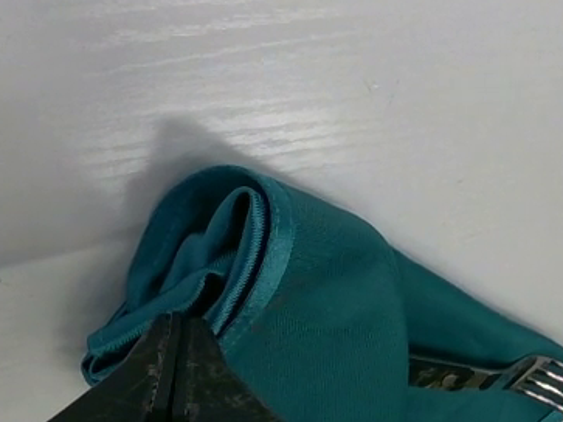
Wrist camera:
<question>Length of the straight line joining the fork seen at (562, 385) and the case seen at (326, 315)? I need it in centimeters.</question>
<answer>17.1cm</answer>
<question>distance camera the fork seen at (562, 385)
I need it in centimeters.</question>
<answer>30.8cm</answer>
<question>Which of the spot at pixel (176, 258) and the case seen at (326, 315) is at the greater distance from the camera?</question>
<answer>The case seen at (326, 315)</answer>
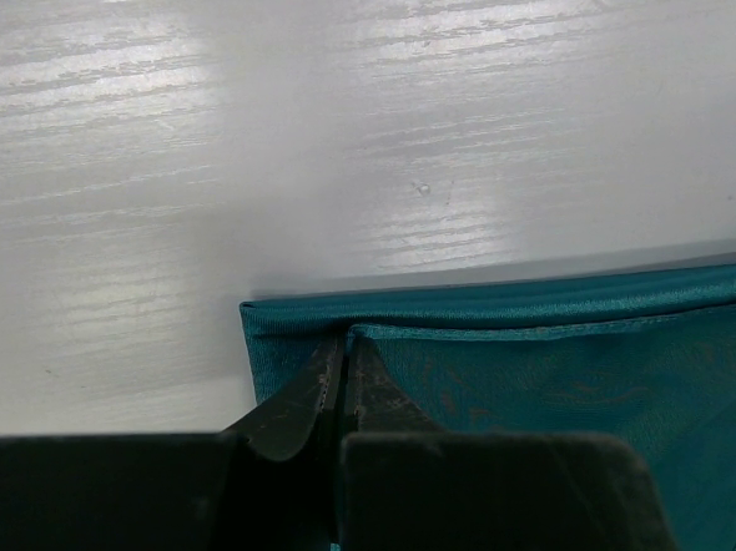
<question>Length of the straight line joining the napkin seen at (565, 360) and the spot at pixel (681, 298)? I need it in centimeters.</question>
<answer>4.5cm</answer>
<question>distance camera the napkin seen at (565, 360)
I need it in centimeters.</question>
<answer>17.6cm</answer>
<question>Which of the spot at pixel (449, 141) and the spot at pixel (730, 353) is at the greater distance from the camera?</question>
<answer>The spot at pixel (730, 353)</answer>
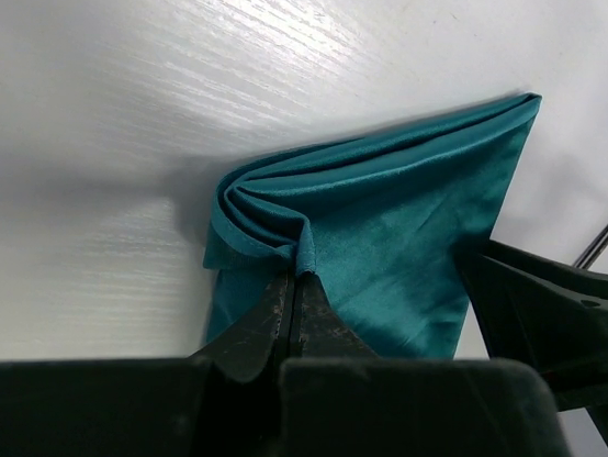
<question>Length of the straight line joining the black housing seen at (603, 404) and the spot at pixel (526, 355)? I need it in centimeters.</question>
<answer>4.2cm</answer>
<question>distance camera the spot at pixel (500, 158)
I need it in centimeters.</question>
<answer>25.2cm</answer>
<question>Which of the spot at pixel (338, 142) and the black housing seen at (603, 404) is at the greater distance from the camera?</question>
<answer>The black housing seen at (603, 404)</answer>
